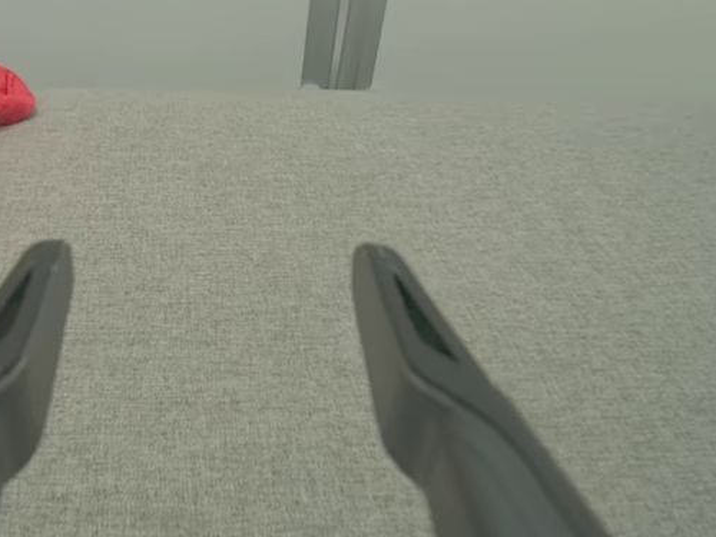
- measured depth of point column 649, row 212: 35.3 cm.
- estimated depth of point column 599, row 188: 36.6 cm.
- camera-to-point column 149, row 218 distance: 28.8 cm.
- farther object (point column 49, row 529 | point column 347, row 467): Point column 347, row 467.
